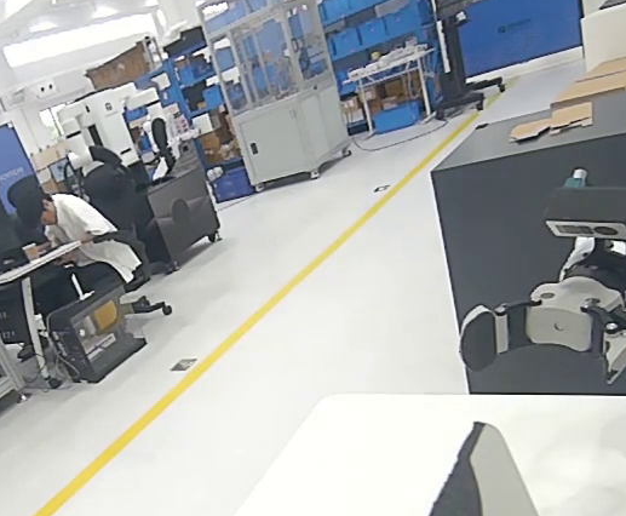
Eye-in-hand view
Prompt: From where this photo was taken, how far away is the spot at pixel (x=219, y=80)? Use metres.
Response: 5.910 m

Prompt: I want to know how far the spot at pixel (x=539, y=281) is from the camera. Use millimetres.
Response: 1350 mm

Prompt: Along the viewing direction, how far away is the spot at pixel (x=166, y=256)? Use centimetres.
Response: 460.6 cm

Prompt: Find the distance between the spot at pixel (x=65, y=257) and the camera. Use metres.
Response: 3.325 m

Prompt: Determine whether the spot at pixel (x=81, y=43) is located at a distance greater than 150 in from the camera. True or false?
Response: true

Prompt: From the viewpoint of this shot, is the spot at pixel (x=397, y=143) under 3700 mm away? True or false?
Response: false

